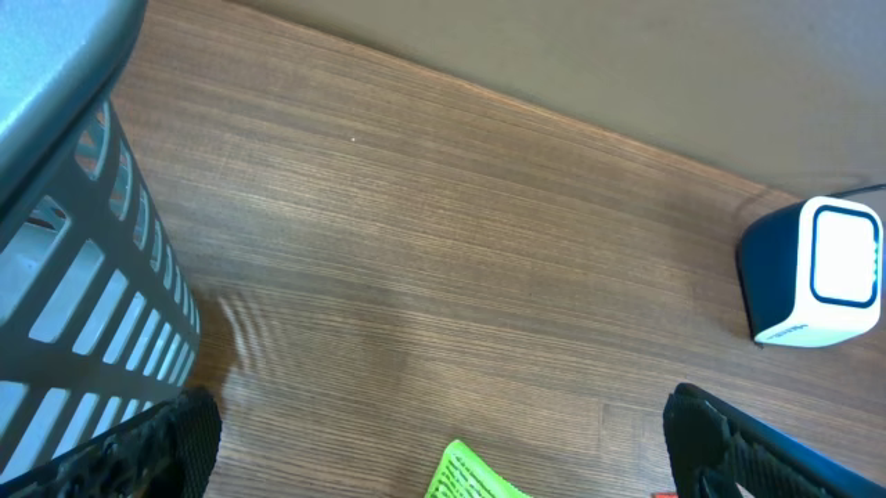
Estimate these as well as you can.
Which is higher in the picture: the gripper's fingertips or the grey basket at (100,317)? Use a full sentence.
The grey basket at (100,317) is higher in the picture.
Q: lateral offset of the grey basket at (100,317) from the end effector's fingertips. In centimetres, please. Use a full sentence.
The arm's lateral step to align the jaws with the grey basket at (100,317) is 11.7 centimetres left.
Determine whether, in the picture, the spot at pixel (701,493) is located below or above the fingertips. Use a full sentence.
In the picture, the spot at pixel (701,493) is below the fingertips.
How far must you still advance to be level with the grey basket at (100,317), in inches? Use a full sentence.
Along the gripper's pointing direction, the grey basket at (100,317) lies ahead of the fingertips by 2.2 inches.
